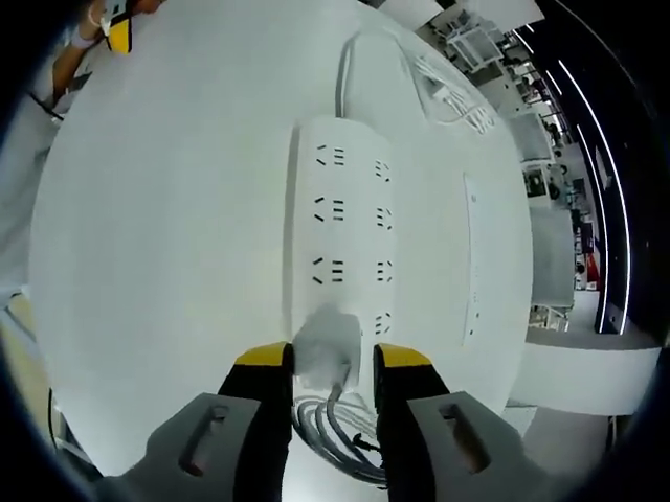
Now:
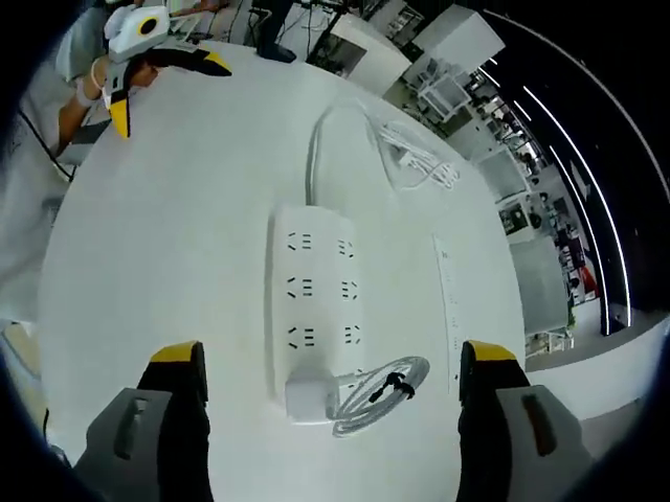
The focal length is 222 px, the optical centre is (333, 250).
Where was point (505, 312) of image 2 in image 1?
[518, 273]
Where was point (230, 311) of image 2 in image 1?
[242, 237]
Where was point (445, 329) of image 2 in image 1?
[468, 278]
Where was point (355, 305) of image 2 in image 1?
[389, 237]
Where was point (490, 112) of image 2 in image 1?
[520, 74]
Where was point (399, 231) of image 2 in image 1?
[433, 164]
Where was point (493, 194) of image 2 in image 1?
[518, 152]
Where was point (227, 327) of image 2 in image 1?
[238, 258]
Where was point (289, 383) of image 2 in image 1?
[316, 330]
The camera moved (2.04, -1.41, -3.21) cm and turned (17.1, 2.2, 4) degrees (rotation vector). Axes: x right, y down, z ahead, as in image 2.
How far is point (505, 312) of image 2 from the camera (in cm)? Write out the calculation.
Same point in image 1: (518, 273)
Lens distortion: too large to triangulate
Estimated depth: about 48.5 cm
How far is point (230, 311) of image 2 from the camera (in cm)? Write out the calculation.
Same point in image 1: (242, 237)
Lens distortion: too large to triangulate
Estimated depth: about 18.4 cm
